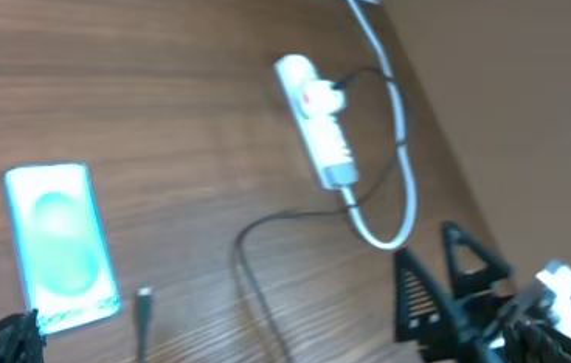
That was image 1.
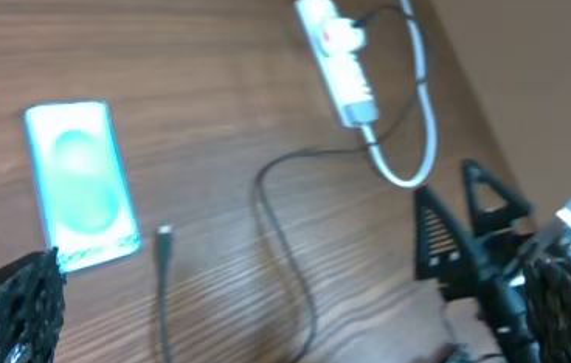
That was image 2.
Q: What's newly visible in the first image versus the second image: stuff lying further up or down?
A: up
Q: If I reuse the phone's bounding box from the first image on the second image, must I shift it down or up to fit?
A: up
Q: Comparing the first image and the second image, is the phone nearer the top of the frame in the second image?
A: yes
